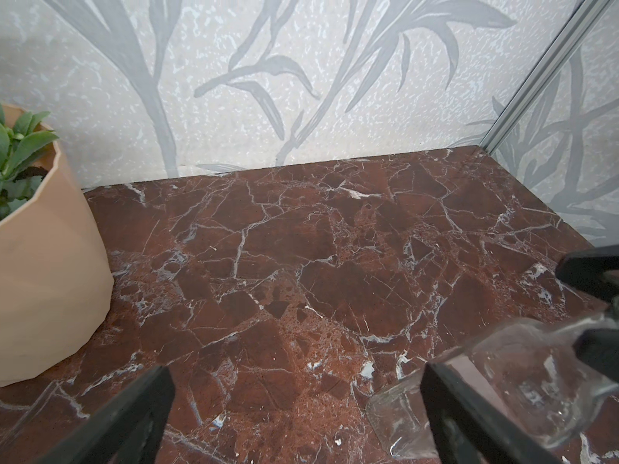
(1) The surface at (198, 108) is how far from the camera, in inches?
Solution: Maybe 16.0 inches.
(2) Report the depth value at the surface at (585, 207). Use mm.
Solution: Depth: 617 millimeters.
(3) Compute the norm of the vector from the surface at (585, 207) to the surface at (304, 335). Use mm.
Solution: My estimate is 709 millimeters.
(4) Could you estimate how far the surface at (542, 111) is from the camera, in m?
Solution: Depth: 0.655 meters.
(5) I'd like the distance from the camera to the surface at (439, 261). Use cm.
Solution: 44.6 centimeters.
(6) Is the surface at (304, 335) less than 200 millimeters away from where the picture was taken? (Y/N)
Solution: N.
